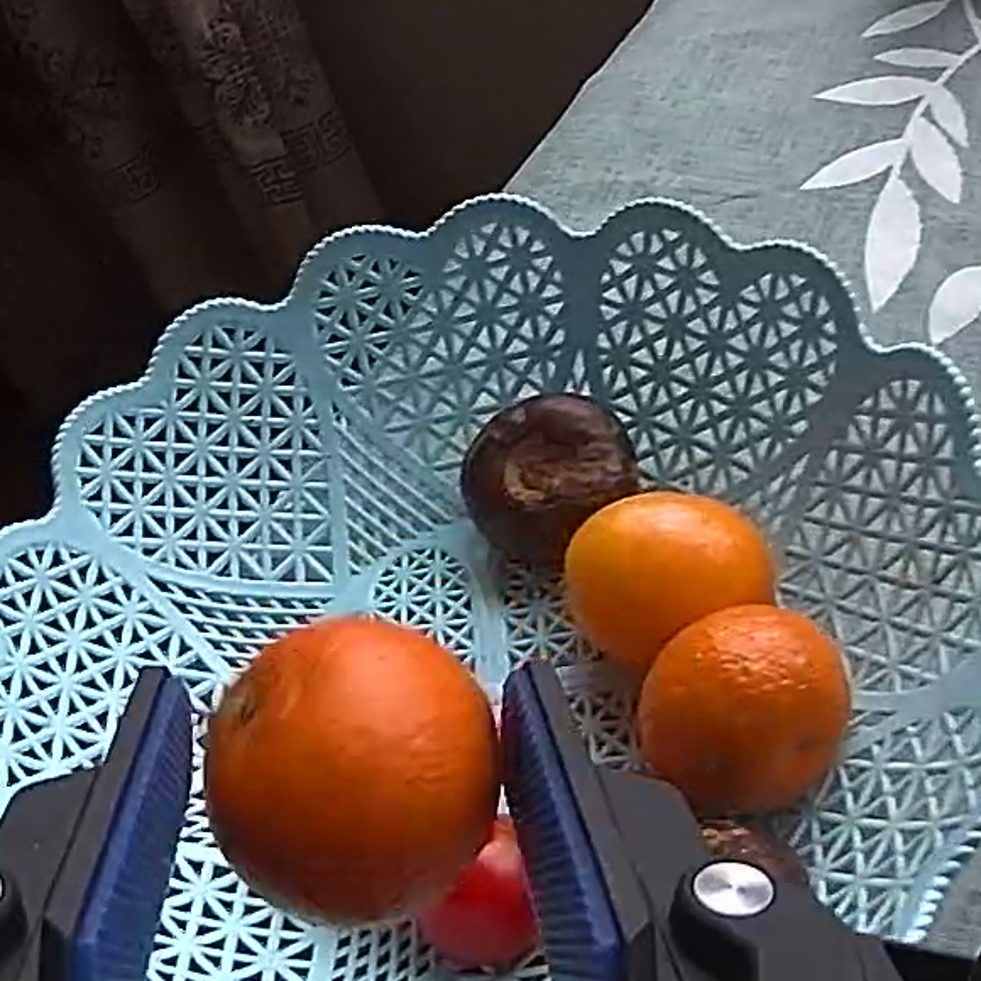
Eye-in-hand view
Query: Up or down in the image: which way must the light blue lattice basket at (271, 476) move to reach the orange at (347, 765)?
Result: down
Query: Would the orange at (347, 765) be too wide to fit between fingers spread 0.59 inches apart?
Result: yes
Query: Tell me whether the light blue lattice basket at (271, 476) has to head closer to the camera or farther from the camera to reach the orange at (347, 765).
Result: closer
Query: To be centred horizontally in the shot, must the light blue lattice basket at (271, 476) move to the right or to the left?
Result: right
